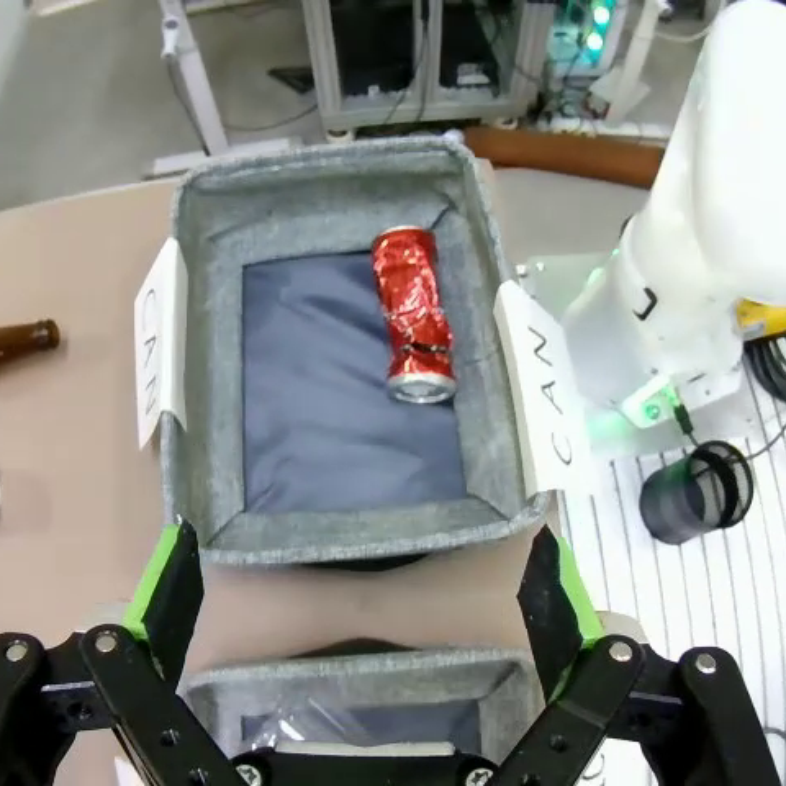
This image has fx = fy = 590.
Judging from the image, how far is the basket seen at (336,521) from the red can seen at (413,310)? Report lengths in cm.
Around 15.7 cm.
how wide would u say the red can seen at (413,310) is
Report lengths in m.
0.042 m wide.
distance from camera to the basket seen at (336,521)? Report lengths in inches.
It's 15.7 in away.
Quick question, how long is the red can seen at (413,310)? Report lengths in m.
It's about 0.132 m long.
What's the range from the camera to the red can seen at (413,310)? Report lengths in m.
The camera is 0.416 m from the red can seen at (413,310).
